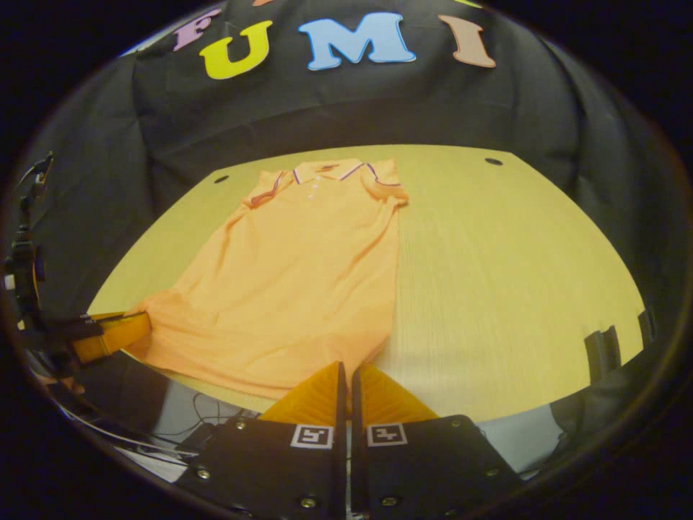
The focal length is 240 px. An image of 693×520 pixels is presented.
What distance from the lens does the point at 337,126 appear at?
647 millimetres

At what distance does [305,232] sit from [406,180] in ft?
0.825

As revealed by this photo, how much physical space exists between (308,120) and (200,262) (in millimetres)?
634

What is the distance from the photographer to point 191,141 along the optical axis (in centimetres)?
68.1

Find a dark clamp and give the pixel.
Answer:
(602, 350)

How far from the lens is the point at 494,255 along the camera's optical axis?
0.874 feet

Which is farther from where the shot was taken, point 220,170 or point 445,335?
point 220,170

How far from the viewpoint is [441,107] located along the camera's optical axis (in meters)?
0.537

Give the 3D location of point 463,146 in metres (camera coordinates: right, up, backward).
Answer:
(0.392, 0.439, -0.618)

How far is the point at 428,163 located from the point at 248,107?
2.184 ft

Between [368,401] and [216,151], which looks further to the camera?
[216,151]

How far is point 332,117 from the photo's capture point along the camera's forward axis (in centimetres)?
62.6

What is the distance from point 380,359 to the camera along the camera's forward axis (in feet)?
0.646

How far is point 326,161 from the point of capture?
1.806 feet

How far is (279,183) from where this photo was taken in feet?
1.543

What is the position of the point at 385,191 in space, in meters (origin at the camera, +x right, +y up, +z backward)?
(0.064, 0.128, -0.364)

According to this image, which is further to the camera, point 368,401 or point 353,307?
point 353,307

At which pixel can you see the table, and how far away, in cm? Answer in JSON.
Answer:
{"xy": [504, 274], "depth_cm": 24.2}

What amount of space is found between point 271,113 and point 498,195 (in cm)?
75.6
